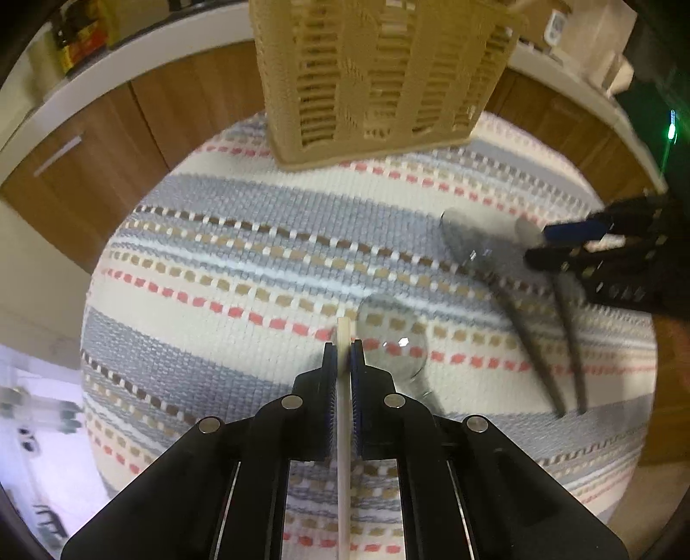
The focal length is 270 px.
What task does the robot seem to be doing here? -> picking up and sorting utensils
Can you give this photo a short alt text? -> Robot grippers work above a striped woven cloth with utensils and a basket on it.
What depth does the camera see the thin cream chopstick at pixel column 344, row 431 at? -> It's about 11.6 centimetres away.
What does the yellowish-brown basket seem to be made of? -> It seems to be made of molded plastic.
